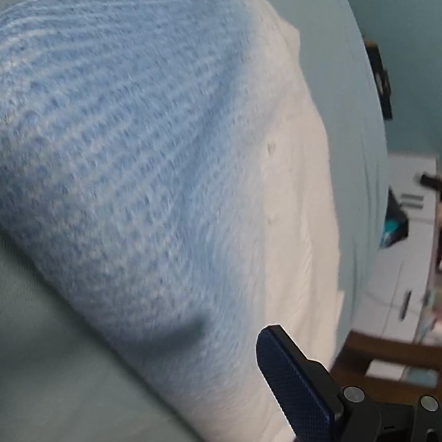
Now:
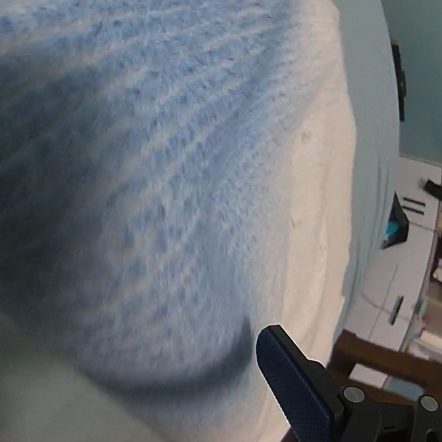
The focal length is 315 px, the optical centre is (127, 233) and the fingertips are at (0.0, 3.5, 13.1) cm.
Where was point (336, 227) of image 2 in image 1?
[320, 225]
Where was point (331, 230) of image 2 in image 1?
[314, 227]
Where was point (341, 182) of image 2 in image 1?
[317, 186]
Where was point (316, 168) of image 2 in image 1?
[286, 173]
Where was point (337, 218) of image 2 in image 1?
[319, 217]
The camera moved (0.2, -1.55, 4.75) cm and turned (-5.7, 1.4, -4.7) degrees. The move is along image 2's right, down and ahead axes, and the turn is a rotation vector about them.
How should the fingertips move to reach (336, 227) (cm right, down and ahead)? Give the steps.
Same point in image 1: (320, 225)
Lens distortion: too large to triangulate
Estimated depth ≈ 27.1 cm
Right of the camera ≈ 21.6 cm
Down from the camera ≈ -0.6 cm
From the fingertips = (right, down, depth) − fingertips = (21.6, -0.6, 27.1) − (0.0, 3.5, 13.1) = (21.6, -4.1, 14.0) cm
Would the fingertips close on that exact spot? no
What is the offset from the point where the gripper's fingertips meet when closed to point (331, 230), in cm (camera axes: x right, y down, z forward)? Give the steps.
Same point in image 1: (314, 227)
Lens distortion: too large to triangulate
Estimated depth ≈ 26.1 cm
Right of the camera ≈ 20.1 cm
Down from the camera ≈ -0.3 cm
From the fingertips = (right, down, depth) − fingertips = (20.1, -0.3, 26.1) − (0.0, 3.5, 13.1) = (20.1, -3.8, 13.0) cm
Would the fingertips close on that exact spot? no
